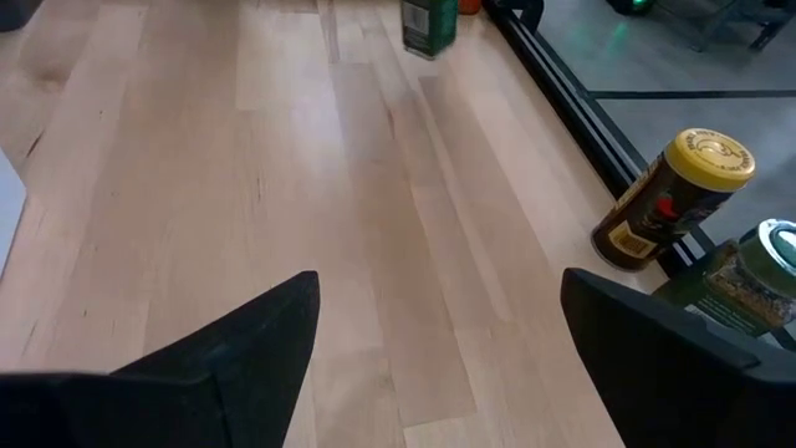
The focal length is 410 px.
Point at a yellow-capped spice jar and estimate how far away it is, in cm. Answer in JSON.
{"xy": [700, 169], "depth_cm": 24.8}
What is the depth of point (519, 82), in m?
0.474
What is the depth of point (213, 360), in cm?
6.2
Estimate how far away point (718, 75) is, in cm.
246.3
